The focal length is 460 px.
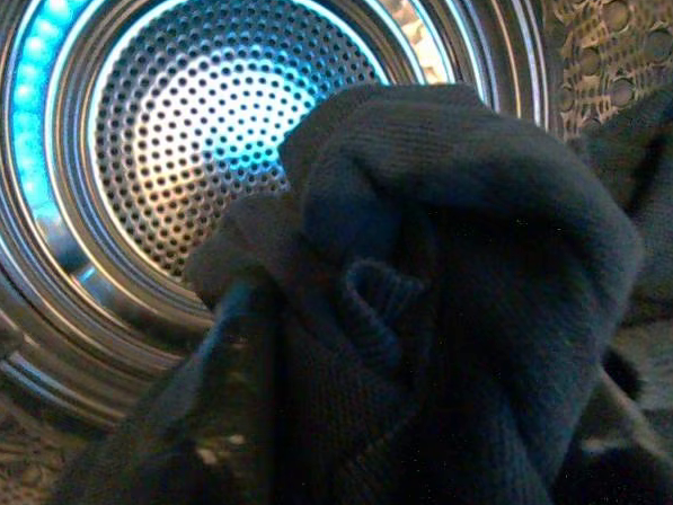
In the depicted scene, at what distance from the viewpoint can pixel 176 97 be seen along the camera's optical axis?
1.500 feet

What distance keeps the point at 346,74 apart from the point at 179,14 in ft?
0.566

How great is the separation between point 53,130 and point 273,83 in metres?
0.212

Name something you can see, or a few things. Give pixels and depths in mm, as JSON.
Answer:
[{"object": "drum", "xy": [194, 129], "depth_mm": 467}]

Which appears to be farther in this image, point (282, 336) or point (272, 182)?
point (272, 182)

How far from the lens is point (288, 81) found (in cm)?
47.6

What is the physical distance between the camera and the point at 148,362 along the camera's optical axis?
1.450ft

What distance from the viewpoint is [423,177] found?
0.062 meters

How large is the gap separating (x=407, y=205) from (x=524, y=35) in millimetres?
455

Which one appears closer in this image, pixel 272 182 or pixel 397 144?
pixel 397 144

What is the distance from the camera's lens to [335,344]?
6.6cm

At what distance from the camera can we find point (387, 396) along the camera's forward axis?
62 mm

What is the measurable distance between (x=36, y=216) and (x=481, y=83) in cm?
45.0

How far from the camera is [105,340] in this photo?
1.407ft

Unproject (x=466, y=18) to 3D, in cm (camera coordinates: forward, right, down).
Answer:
(45.7, 12.9, -23.3)

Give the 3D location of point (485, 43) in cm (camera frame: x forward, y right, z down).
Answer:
(45.8, 14.8, -20.9)

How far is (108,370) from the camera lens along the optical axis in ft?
1.380
